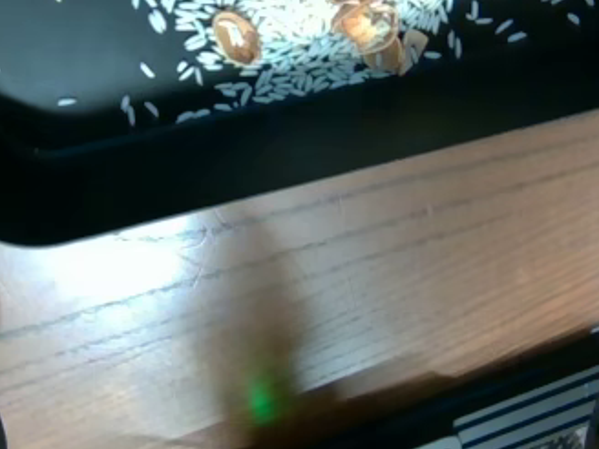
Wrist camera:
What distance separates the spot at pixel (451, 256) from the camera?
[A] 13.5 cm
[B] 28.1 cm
B

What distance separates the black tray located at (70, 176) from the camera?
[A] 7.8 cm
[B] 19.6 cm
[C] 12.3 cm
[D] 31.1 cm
B

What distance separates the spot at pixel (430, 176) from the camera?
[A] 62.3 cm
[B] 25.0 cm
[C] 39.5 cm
B

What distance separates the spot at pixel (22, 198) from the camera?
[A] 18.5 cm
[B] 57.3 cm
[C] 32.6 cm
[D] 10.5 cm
A

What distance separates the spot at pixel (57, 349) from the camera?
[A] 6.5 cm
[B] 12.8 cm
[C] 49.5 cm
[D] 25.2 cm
D

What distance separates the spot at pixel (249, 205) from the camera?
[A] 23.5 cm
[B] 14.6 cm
A

